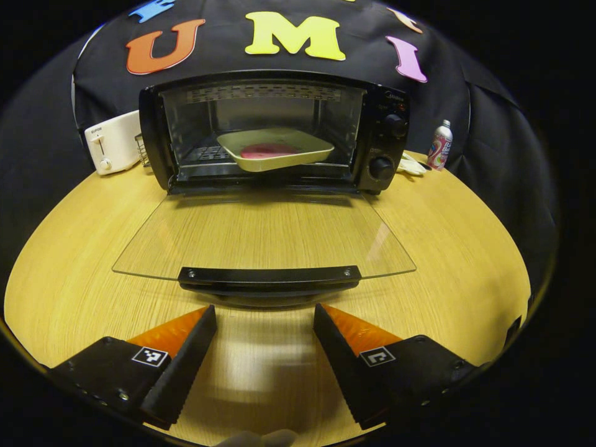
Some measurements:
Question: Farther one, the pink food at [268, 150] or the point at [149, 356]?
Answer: The pink food at [268, 150].

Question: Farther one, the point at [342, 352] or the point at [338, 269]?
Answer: The point at [338, 269].

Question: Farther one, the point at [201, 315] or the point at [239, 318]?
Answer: The point at [239, 318].

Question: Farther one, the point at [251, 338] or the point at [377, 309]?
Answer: The point at [377, 309].

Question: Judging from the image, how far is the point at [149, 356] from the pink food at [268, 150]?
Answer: Approximately 26.3 cm.

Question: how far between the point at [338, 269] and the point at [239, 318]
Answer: Approximately 8.9 cm.

